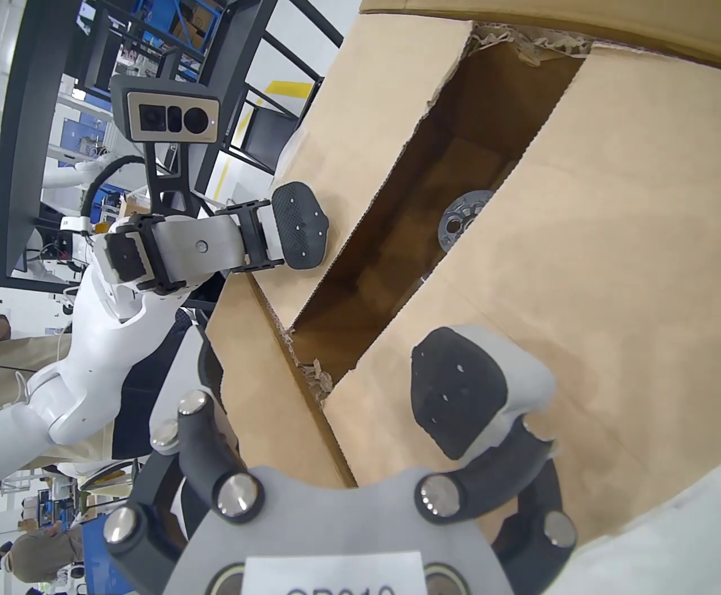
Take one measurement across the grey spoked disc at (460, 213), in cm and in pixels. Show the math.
True size ≈ 5.4 cm
Endpoints: (438, 241), (479, 190)
Apparent size = √((479 - 438)² + (241 - 190)²) = 65 px
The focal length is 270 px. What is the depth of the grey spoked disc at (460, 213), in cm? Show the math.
Depth = focal length × true size / apparent size = 270 × 5.4 / 65 = 22.4 cm
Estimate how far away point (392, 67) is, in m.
0.161
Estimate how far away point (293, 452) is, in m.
0.182
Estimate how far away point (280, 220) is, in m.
0.191
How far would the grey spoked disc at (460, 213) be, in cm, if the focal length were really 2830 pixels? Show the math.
Depth = focal length × true size / apparent size = 2830 × 5.4 / 65 = 235.1 cm
